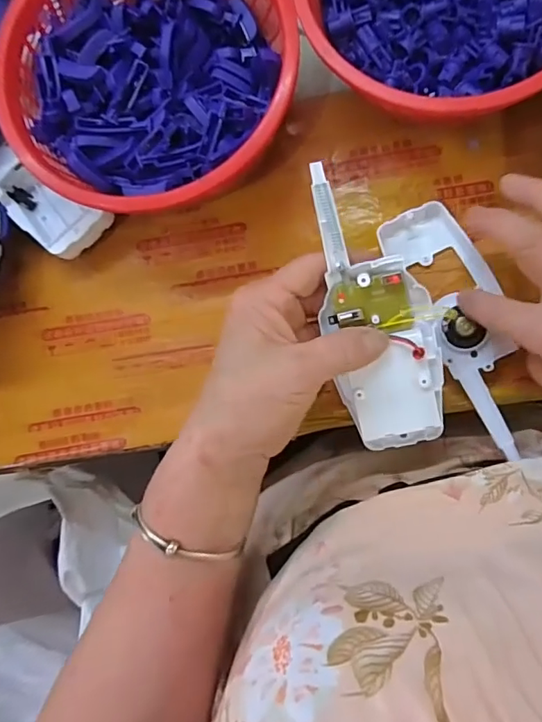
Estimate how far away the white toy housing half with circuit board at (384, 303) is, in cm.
29.5
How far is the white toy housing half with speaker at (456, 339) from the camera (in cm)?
33.2
